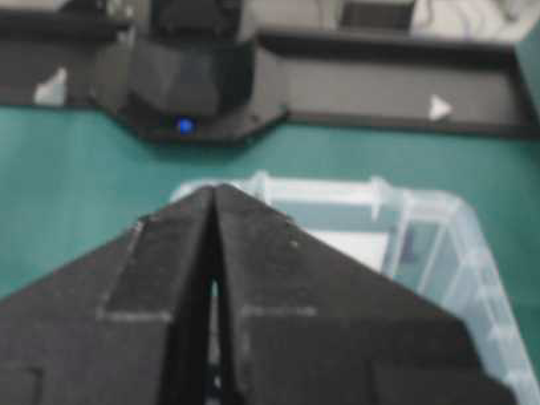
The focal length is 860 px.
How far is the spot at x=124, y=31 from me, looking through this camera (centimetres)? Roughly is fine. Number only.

92

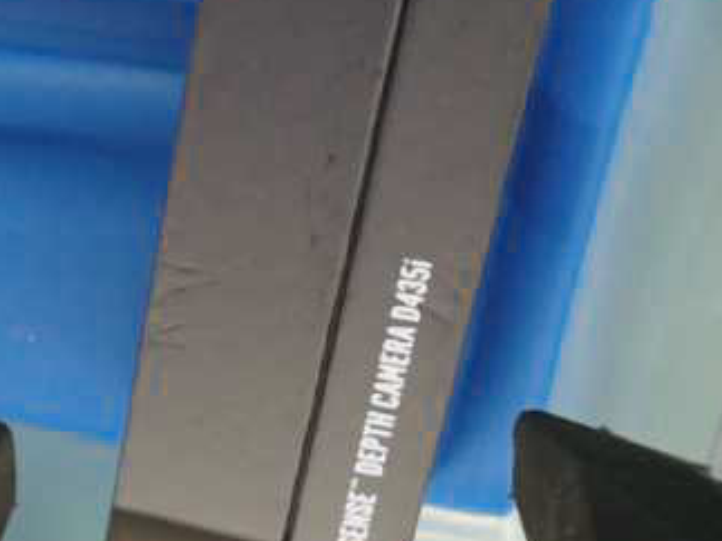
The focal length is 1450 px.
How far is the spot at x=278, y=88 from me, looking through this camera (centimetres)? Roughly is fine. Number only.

22

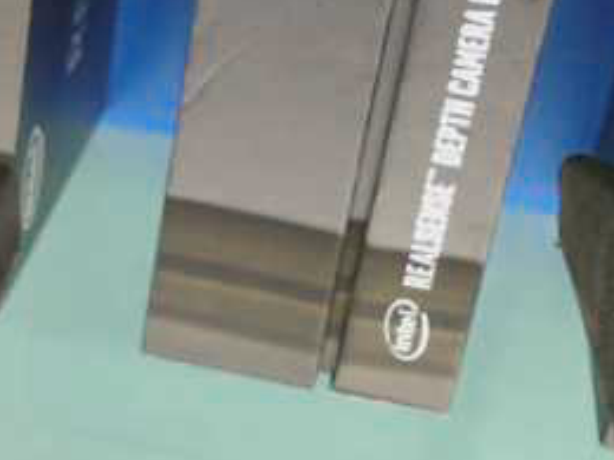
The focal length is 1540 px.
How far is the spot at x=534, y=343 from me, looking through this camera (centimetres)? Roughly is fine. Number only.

34

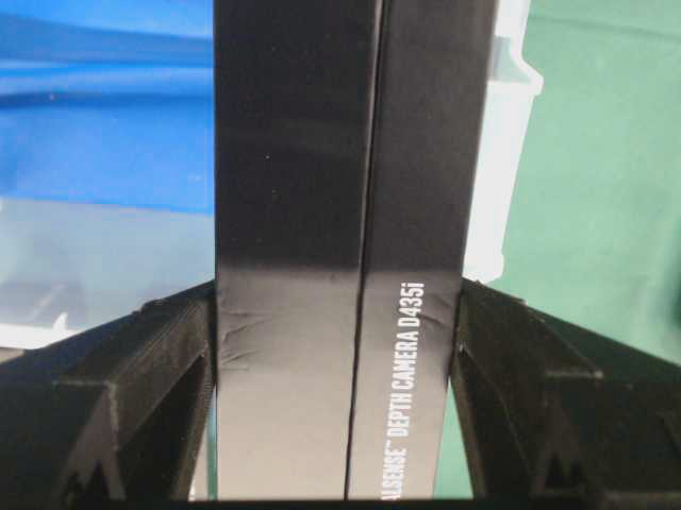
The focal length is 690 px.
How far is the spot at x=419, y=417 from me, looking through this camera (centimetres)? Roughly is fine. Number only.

15

